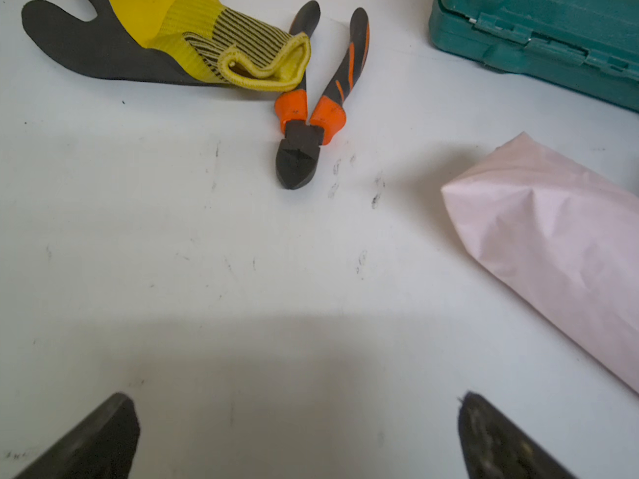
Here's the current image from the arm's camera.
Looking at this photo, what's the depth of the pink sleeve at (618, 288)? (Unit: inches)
5.2 inches.
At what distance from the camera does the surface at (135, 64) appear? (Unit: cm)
19.3 centimetres.
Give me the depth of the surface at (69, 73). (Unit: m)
0.206 metres.
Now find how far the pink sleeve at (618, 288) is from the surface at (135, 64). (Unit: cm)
26.4 centimetres.
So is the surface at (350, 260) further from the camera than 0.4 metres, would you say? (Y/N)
N.
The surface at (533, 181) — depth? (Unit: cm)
13.8 centimetres.
